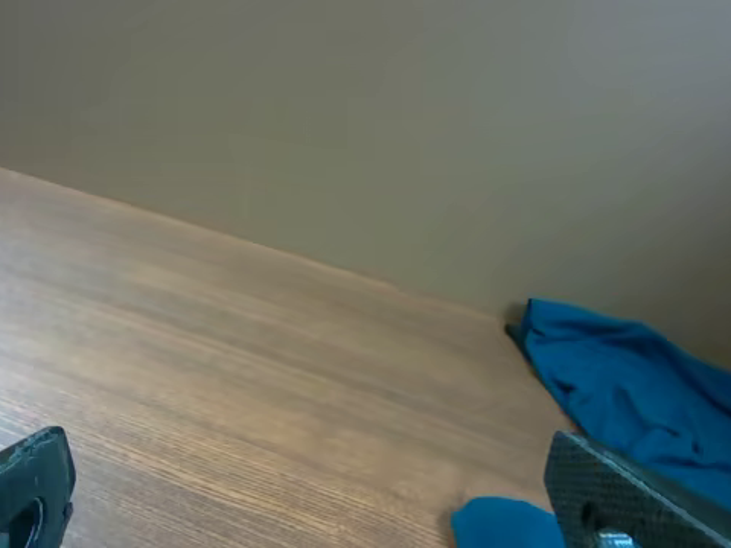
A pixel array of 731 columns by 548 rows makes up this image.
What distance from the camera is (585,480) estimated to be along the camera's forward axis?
0.087 metres

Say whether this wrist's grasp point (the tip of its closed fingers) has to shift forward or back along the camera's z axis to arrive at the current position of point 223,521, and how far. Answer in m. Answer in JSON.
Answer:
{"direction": "forward", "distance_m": 0.182}

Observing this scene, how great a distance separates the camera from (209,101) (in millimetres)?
573

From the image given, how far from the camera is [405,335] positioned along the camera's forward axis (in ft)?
1.729

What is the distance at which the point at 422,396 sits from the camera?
1.437 feet

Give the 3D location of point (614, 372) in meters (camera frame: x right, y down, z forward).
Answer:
(0.248, 0.099, 0.518)

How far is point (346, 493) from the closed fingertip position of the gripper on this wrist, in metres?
0.250

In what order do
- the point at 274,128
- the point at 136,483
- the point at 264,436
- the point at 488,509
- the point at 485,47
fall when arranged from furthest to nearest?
the point at 274,128 > the point at 485,47 > the point at 264,436 > the point at 488,509 > the point at 136,483

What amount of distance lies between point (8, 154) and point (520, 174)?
0.669 m

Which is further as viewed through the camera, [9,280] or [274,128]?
[274,128]

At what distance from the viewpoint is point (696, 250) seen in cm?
57.5

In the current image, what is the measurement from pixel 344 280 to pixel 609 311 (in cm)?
31.9

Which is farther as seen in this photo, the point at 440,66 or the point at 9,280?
the point at 440,66

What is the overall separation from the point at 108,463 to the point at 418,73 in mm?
465

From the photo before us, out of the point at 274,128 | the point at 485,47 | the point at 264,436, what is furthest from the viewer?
the point at 274,128

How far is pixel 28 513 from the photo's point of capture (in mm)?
76

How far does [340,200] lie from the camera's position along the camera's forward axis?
603 millimetres

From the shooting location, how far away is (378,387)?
0.431m

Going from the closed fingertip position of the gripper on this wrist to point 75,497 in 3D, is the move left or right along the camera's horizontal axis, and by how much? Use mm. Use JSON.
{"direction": "left", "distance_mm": 153}

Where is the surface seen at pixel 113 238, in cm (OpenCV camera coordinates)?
(-29.3, -4.2, 54.8)

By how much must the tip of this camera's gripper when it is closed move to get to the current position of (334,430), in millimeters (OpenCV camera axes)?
(-15, 82, 275)

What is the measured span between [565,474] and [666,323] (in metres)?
0.610

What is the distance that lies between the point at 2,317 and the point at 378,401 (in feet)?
1.040

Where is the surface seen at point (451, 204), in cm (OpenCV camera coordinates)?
(9.9, -8.1, 58.9)

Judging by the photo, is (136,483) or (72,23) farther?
(72,23)

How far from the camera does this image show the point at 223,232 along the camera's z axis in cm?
64.0

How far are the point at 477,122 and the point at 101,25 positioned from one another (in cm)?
45.1
